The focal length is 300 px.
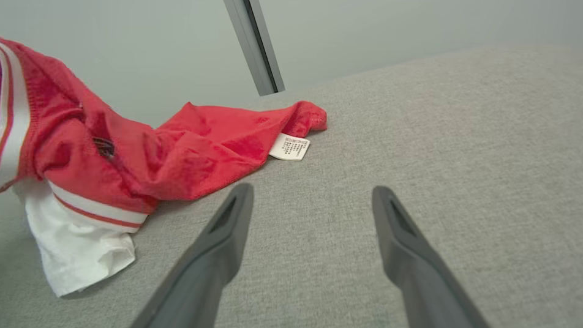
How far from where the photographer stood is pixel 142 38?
65.9 centimetres

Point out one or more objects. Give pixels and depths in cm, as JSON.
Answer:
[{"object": "garment", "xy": [195, 150], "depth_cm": 24.8}, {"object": "white care label", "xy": [289, 146], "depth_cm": 26.3}]

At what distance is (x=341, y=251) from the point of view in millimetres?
172

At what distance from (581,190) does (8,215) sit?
1.623ft

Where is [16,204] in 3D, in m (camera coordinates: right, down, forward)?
(-0.299, 0.044, 0.337)

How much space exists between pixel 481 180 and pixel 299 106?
16.2cm

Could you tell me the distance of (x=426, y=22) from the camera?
0.605 m

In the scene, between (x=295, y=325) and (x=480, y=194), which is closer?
(x=295, y=325)

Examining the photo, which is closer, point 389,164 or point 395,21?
point 389,164

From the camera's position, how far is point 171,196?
0.234 meters

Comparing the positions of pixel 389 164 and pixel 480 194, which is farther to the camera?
pixel 389 164

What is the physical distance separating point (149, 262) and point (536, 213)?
0.244 m

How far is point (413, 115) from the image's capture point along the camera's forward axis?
264 mm

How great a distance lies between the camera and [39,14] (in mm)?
640

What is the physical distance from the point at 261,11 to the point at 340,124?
44.0 centimetres

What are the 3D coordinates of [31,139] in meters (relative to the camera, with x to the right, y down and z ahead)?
(-0.174, -0.016, 0.210)

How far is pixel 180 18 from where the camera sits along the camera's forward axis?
63.2 centimetres

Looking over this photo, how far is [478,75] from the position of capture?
0.300 m
